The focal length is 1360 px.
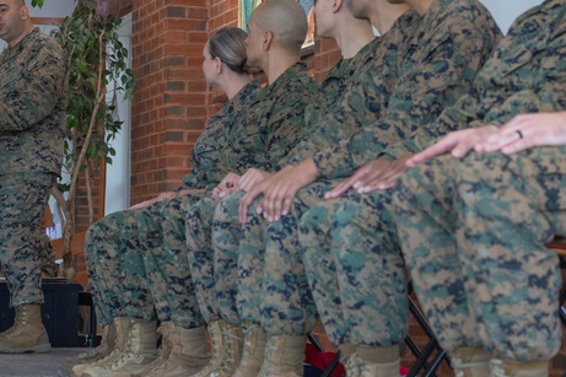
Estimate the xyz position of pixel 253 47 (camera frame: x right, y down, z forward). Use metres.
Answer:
(-0.09, -0.41, 3.98)

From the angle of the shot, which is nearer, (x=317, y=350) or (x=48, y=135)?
(x=317, y=350)

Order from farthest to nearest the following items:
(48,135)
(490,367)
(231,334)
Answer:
(48,135)
(231,334)
(490,367)

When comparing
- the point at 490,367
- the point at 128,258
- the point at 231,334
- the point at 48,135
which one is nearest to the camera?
the point at 490,367

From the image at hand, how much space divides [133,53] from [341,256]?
18.0 ft

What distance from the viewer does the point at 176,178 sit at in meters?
7.19

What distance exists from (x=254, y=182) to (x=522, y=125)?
3.39 ft

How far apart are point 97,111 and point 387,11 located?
4739 mm

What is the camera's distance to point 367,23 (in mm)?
3727

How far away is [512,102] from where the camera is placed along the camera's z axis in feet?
8.62

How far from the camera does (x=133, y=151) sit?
792 cm

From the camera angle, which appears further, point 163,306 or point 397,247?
point 163,306

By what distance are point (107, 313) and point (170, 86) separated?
3029 millimetres

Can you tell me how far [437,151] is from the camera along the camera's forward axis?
2.31 meters

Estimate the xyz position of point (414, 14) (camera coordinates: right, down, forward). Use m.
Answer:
(0.31, -0.41, 3.22)

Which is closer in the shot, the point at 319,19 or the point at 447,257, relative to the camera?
the point at 447,257

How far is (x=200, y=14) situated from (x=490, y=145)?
17.1ft

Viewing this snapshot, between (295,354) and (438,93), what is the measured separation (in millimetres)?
654

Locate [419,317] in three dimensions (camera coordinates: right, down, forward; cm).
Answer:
(33, 32, 338)

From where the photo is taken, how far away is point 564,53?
8.75 feet

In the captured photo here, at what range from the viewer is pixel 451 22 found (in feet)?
9.66

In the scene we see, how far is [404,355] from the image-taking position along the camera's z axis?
15.0 feet

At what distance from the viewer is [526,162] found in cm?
216
